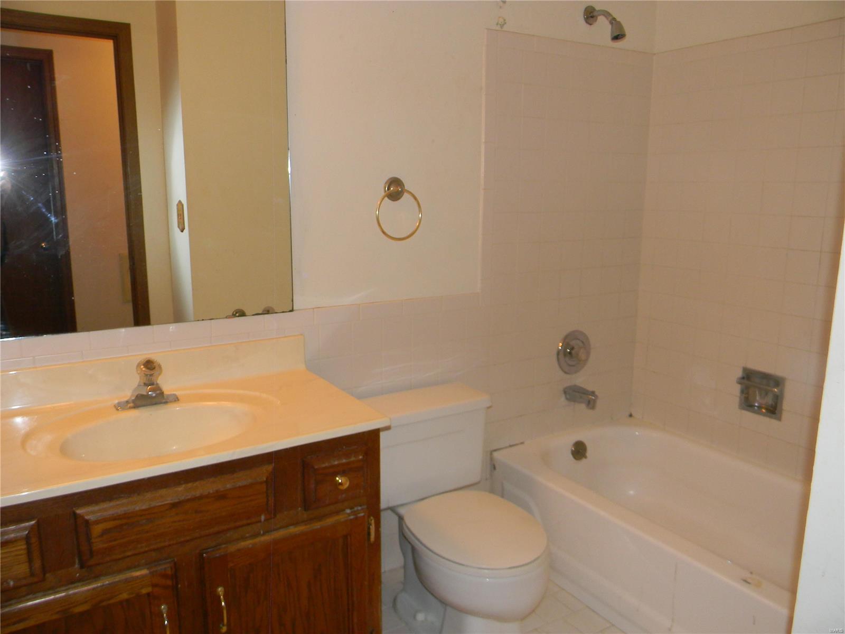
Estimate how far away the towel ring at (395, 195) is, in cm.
212.0
